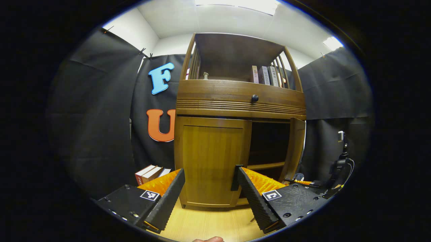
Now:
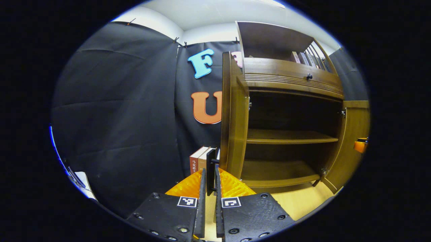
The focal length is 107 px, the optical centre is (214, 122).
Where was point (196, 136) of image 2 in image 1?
[151, 152]
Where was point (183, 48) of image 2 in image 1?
[147, 60]
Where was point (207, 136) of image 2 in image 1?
[162, 153]
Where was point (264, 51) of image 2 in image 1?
[224, 67]
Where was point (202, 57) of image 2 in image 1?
[161, 71]
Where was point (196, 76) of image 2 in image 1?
[153, 91]
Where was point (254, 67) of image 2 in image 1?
[190, 91]
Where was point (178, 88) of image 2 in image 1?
[135, 103]
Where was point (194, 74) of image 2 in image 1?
[152, 89]
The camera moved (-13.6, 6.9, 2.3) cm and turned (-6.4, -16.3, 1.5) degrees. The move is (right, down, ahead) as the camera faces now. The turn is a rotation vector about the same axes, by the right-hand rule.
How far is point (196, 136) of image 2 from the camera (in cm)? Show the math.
In image 1: (151, 152)
Lens distortion: too large to triangulate
Depth ≈ 86.3 cm
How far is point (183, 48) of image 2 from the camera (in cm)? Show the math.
In image 1: (147, 60)
Lens distortion: too large to triangulate
Depth ≈ 79.6 cm
